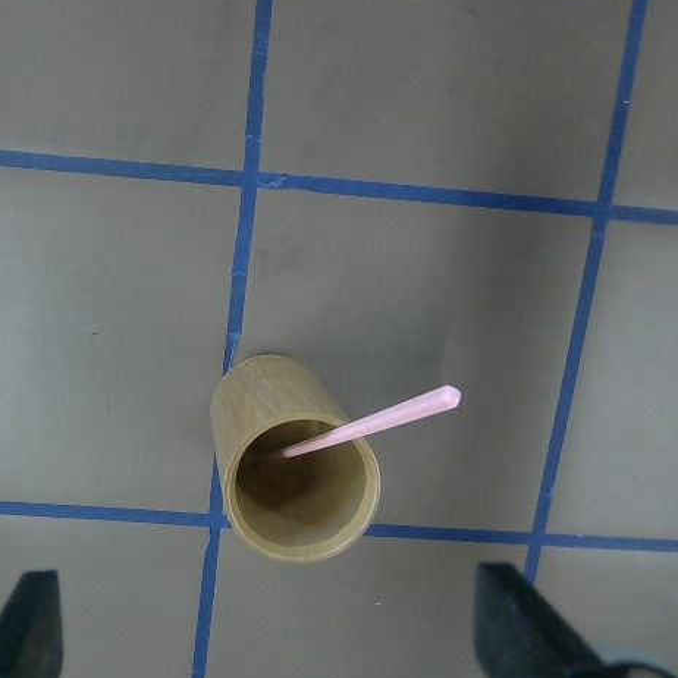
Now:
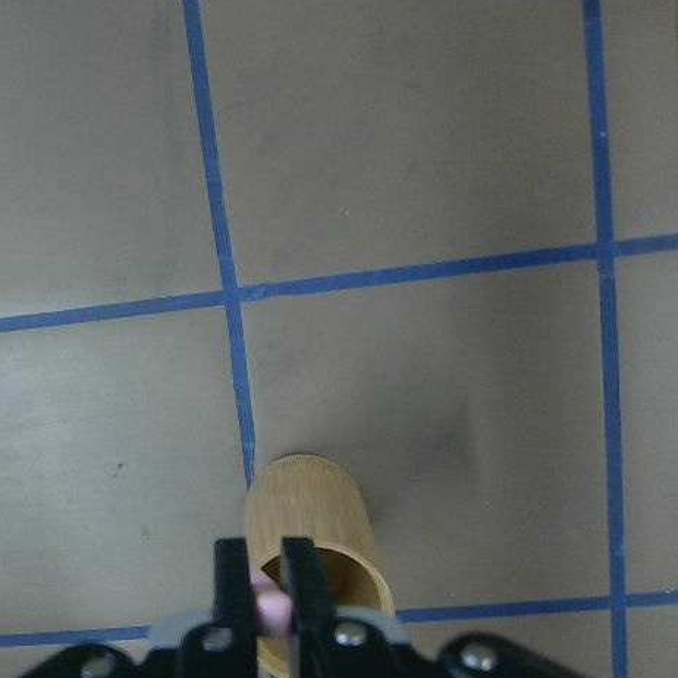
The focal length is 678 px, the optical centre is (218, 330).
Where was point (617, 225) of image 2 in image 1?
[617, 190]
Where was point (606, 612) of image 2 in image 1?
[524, 547]
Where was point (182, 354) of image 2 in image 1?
[186, 229]
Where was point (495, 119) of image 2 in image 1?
[537, 62]
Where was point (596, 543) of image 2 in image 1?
[529, 483]
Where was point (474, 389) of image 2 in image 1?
[458, 319]
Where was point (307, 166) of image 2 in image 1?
[354, 63]
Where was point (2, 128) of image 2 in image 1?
out of view
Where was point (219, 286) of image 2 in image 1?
[240, 166]
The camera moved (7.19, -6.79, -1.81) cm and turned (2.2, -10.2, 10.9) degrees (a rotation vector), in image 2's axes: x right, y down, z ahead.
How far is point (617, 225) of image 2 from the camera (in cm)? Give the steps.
Same point in image 1: (617, 190)
Lens distortion: small
Without the rotation = (617, 190) rotated by (-2.2, 10.2, -10.9) degrees = (757, 107)
Shift in x = 757 − 617 = 140 px
Pixels from centre = 757 − 218 = 539 px
Depth = (focal length × move right − pixels from centre × move ahead) / shift = (678 × 7.19 − 539 × (-1.81)) / 140 = (4874.82 − (-975.59)) / 140 = 5850.41 / 140 = 41.8 cm
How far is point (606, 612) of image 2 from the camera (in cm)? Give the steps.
Same point in image 1: (524, 547)
Lens distortion: small
Without the rotation = (524, 547) rotated by (-2.2, 10.2, -10.9) degrees = (733, 520)
Shift in x = 733 − 606 = 127 px
Pixels from centre = 733 − 218 = 515 px
Depth = (focal length × move right − pixels from centre × move ahead) / shift = (678 × 7.19 − 515 × (-1.81)) / 127 = (4874.82 − (-932.15)) / 127 = 5806.97 / 127 = 45.7 cm
